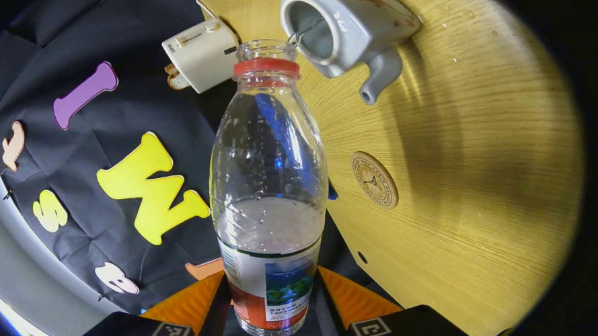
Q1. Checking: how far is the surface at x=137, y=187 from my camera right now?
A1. Roughly 58.2 cm from the viewpoint.

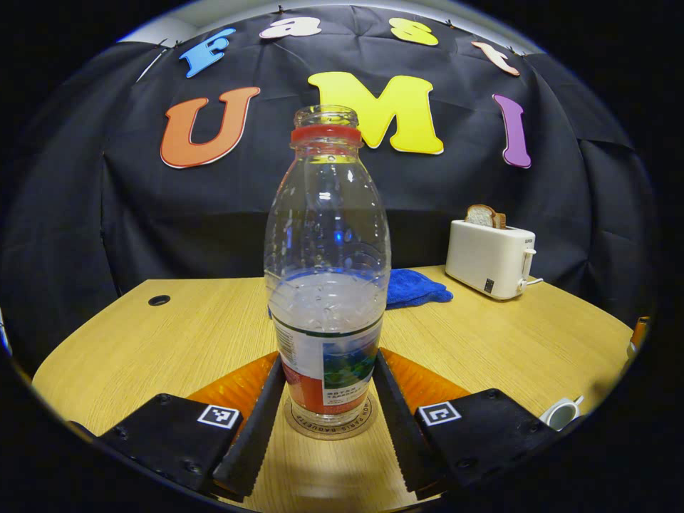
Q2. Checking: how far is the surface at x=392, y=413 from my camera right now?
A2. Roughly 7.9 cm from the viewpoint.

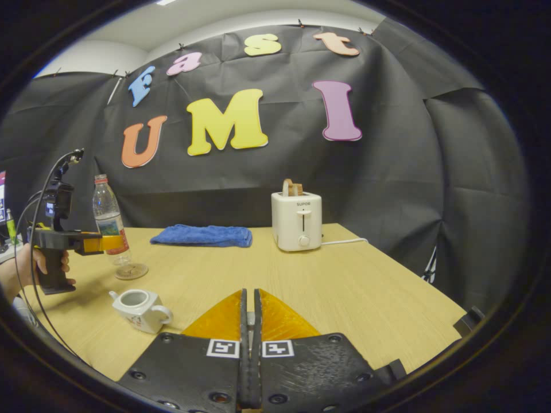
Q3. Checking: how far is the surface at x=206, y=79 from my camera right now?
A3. Roughly 65.0 cm from the viewpoint.

